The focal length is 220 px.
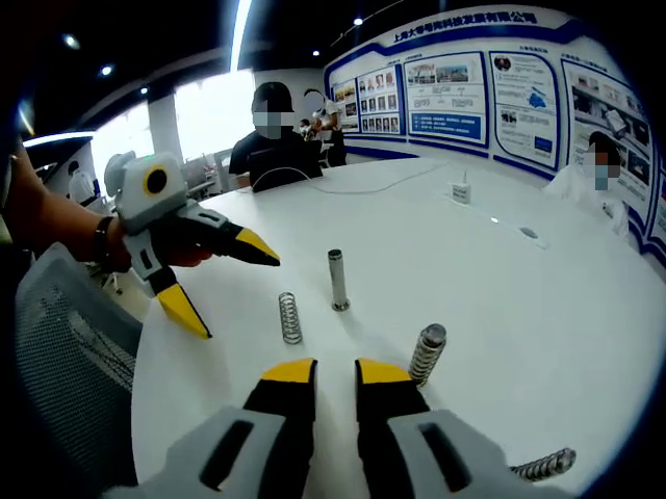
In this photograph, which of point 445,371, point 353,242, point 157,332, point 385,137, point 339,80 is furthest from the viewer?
point 339,80

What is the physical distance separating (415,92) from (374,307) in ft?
9.643

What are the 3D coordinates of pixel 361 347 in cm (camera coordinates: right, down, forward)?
(1.9, 7.1, 16.0)

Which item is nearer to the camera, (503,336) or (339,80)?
(503,336)

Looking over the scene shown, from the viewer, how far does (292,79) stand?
3522 mm

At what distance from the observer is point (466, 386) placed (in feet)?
0.382

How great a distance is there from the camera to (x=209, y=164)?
11.916 feet

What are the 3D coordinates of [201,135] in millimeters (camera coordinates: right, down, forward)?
(-2715, -2437, 3281)

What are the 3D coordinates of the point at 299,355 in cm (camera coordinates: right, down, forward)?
(-2.9, 7.7, 15.8)

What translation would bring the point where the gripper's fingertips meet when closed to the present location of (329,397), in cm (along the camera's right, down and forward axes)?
(-0.9, 3.4, 0.1)

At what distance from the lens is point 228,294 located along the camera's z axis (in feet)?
0.740

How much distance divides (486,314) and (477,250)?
12.1cm

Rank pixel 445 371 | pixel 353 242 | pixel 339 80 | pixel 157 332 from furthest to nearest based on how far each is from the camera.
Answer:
pixel 339 80 → pixel 353 242 → pixel 157 332 → pixel 445 371

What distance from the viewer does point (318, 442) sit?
0.099 meters

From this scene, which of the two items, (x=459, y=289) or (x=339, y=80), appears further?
(x=339, y=80)

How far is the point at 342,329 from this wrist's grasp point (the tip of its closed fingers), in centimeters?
5.3

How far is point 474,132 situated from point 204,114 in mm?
4575

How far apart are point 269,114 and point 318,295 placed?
2.834ft

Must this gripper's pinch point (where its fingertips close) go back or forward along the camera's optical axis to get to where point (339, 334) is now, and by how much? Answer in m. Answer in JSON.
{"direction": "forward", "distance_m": 0.048}

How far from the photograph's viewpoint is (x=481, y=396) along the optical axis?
0.106 metres

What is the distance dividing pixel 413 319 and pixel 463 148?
245.5cm

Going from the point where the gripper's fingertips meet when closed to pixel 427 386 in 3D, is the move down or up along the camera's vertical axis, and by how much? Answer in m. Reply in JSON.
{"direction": "down", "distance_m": 0.029}

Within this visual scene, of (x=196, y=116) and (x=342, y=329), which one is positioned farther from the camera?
(x=196, y=116)

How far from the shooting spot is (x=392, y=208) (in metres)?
0.395

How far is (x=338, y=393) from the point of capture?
0.129 meters

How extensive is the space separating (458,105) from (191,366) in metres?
2.663

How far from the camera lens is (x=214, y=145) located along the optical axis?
11.554 feet
